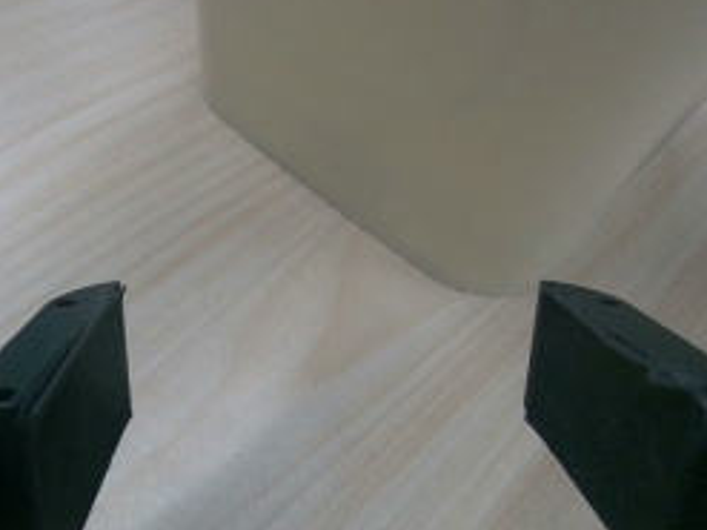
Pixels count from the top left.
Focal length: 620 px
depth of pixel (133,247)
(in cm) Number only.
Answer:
17.6
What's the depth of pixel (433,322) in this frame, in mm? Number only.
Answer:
179
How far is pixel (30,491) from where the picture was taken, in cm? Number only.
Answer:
6.4
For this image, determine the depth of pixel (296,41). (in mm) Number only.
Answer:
169
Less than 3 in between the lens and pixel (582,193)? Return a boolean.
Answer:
false
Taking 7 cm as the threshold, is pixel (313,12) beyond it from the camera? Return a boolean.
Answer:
true
